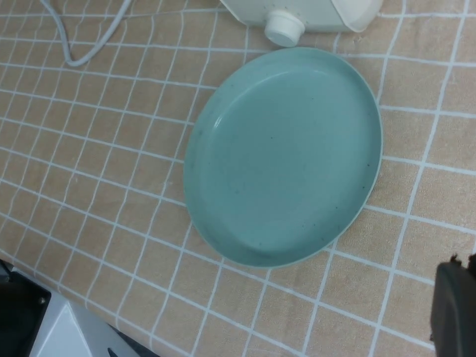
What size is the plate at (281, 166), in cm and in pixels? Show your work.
Physical span ≈ 18.8 cm
Opposite edges: (218, 251), (348, 63)
Span in the image = √((348 − 218)² + (251 − 63)²) = 229 px
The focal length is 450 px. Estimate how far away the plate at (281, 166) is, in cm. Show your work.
Distance from the camera = focal length × physical span / span in the image = 450 × 18.8 / 229 = 36.9 cm
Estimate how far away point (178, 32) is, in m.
0.491
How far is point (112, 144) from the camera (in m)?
0.505
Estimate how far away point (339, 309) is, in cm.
33.1
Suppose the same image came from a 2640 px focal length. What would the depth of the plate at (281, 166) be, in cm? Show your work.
Distance from the camera = focal length × physical span / span in the image = 2640 × 18.8 / 229 = 216.7 cm
